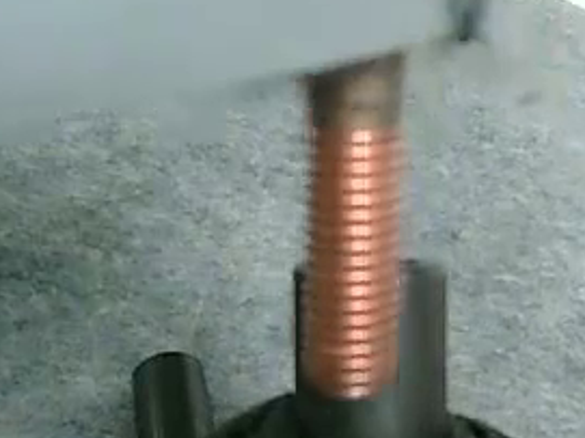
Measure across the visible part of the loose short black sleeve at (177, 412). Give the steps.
True size ≈ 1.8 cm
Edges: (135, 417), (213, 409)
Size in the image = √((213 - 135)² + (417 - 409)²) = 78 px
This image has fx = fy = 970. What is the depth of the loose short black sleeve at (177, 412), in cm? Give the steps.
Depth = focal length × true size / size in the image = 970 × 1.8 / 78 = 22.4 cm
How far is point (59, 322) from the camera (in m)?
0.254
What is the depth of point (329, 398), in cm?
10.7
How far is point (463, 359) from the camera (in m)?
0.282
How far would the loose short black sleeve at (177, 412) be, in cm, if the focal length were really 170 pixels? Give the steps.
Depth = focal length × true size / size in the image = 170 × 1.8 / 78 = 3.9 cm
